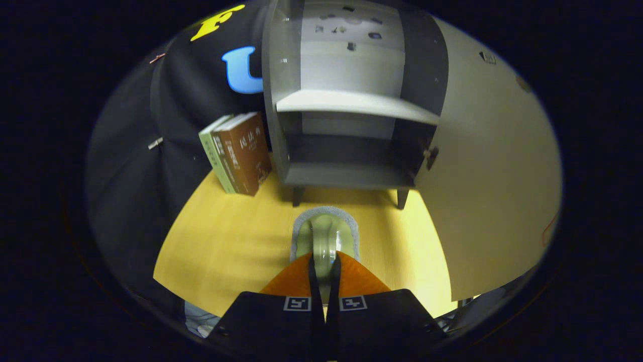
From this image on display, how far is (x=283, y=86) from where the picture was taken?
0.28 meters

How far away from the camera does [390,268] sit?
0.32m

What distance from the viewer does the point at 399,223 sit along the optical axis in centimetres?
41.1

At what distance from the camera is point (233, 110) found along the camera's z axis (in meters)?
0.47

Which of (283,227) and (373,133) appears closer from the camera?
(283,227)

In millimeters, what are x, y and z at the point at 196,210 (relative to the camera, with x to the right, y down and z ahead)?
(-424, 86, 416)

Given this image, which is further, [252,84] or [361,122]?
[361,122]

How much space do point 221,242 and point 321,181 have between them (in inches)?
12.66

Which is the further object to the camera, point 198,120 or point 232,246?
point 198,120

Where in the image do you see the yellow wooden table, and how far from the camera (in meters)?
[226, 251], 0.332 meters

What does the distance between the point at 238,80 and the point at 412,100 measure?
56.1cm

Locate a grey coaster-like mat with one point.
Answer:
(351, 223)

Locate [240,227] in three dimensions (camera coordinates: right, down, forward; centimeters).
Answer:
(-22.9, 12.1, 39.0)

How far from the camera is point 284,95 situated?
29.5cm

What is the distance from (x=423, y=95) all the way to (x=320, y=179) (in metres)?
0.39

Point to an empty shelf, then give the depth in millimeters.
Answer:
(351, 103), 276 millimeters

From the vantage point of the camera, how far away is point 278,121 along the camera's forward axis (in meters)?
0.28

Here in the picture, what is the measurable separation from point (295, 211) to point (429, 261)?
0.39 m

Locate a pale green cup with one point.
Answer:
(326, 239)

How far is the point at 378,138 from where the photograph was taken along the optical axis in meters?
0.57

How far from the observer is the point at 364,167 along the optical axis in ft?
1.42

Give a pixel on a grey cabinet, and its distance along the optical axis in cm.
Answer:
[351,176], 40.1 cm
